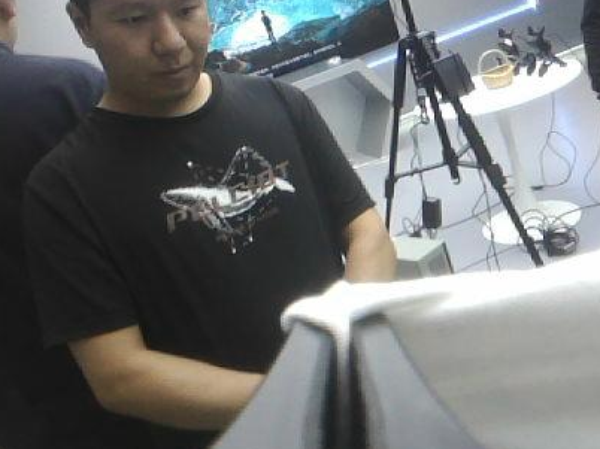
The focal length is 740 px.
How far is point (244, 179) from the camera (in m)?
0.87
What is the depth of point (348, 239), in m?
1.00
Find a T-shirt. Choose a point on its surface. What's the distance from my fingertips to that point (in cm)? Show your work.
Where the fingertips would meet: pixel (345, 364), depth ≈ 12.0 cm
T-shirt: pixel (184, 228), depth ≈ 82.8 cm
Ahead = object depth - fingertip depth = 82.8 - 12.0 = 70.8 cm
Right of the fingertips ≈ -17.2 cm
Down from the fingertips ≈ 3.4 cm
Total distance = √(ahead² + right² + down²) = √(70.8² + (-17.2)² + 3.4²) = 72.9 cm
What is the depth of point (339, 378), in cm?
10.3
